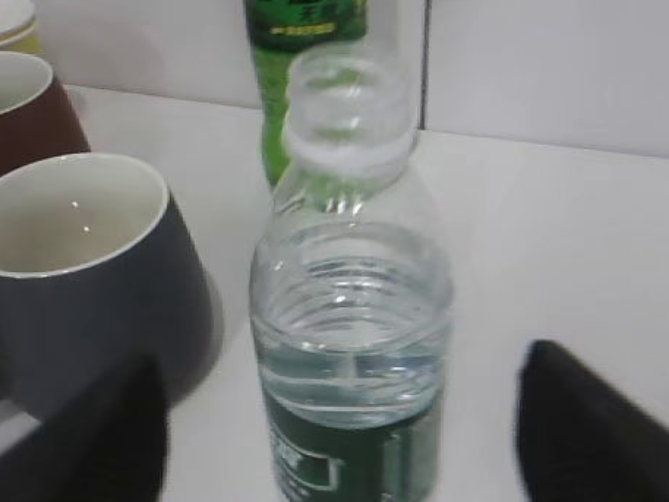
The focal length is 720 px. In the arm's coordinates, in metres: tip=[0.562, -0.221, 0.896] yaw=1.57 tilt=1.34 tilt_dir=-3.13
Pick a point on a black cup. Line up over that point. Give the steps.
Black cup: pixel (81, 271)
Spot straight below the gripper: below the image
Offset right in the image ≈ -0.083 m
Offset up in the image ≈ 0.097 m
Image right, in the arm's axes = (cos(yaw), sin(yaw)) = (cos(1.57), sin(1.57)) = (0.001, 1.000)
Image up, in the arm's axes = (-sin(yaw), cos(yaw)) = (-1.000, 0.001)
Move = offset right × image right + offset up × image up = -0.083 × (0.001, 1.000) + 0.097 × (-1.000, 0.001) = (-0.097, -0.083) m
Target = tip + move = (0.562, -0.221) + (-0.097, -0.083) = (0.465, -0.304) m
Distance to move = √((-0.097)² + (-0.083)²) = 0.128 m
Lined up before the move (within 0.02 m)? 0.128 ≥ 0.02, so no
